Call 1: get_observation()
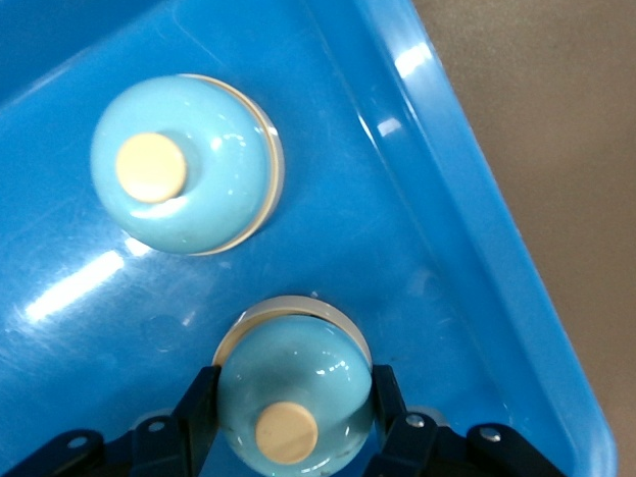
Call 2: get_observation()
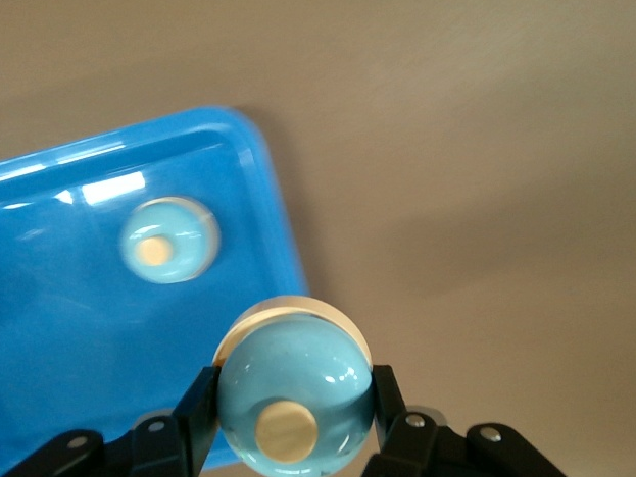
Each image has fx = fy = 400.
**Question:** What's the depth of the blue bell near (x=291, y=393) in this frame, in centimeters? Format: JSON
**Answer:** {"estimate_cm": 12.3}

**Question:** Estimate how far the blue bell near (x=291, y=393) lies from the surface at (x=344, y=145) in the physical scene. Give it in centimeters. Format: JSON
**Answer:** {"estimate_cm": 20.3}

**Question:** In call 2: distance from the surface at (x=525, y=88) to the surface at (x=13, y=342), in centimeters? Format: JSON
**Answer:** {"estimate_cm": 44.0}

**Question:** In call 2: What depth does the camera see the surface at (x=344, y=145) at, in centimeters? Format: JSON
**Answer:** {"estimate_cm": 28.7}

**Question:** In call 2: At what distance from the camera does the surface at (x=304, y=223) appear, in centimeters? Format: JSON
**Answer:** {"estimate_cm": 29.9}

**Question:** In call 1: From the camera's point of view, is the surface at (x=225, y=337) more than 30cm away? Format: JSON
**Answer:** {"estimate": false}

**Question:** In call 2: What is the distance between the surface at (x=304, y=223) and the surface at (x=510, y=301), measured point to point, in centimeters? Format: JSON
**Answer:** {"estimate_cm": 17.7}

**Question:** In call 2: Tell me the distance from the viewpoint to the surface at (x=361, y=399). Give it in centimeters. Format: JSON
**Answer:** {"estimate_cm": 13.0}

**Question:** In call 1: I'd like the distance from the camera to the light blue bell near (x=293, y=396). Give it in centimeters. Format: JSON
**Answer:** {"estimate_cm": 12.5}

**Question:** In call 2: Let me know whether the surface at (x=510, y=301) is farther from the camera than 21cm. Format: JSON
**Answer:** {"estimate": true}

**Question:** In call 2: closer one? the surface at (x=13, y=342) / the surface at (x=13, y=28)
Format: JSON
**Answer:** {"estimate": "surface at (x=13, y=28)"}

